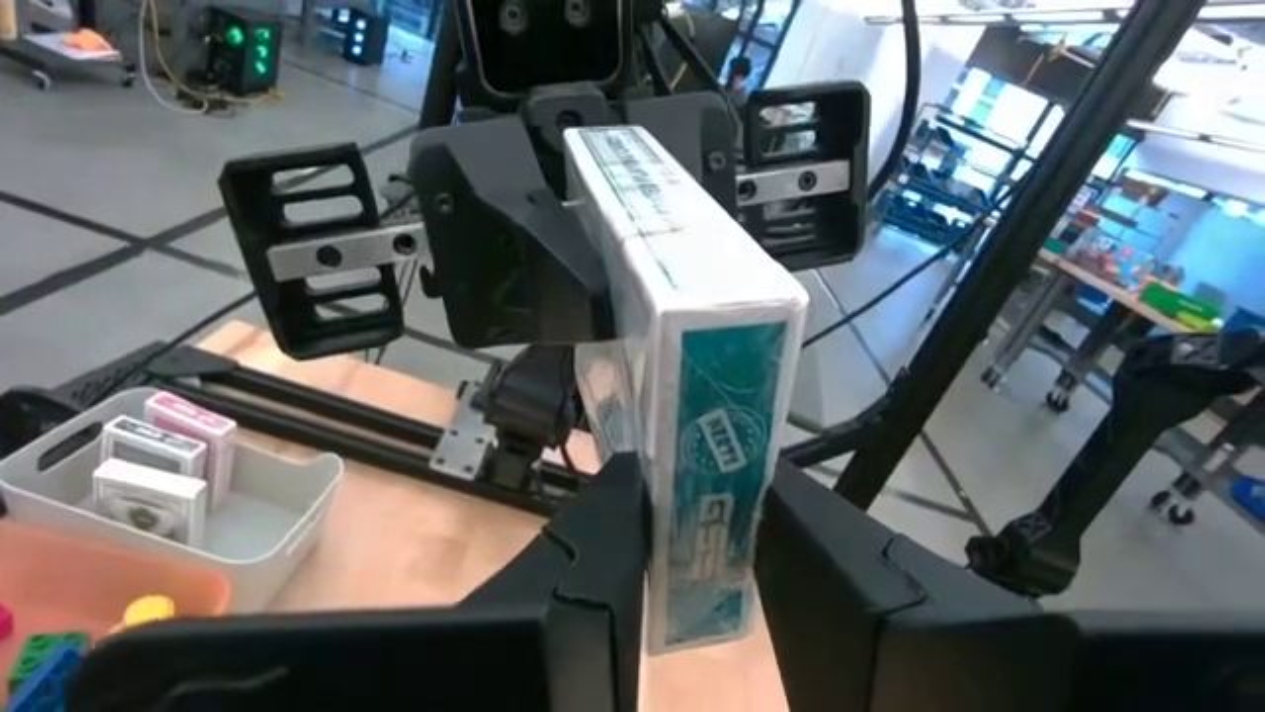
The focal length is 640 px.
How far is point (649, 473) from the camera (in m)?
0.09
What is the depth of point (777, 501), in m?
0.09
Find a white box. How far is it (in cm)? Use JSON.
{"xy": [682, 384], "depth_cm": 8.1}
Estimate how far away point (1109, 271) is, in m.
3.88
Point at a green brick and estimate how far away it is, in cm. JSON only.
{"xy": [42, 643], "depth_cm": 40.6}
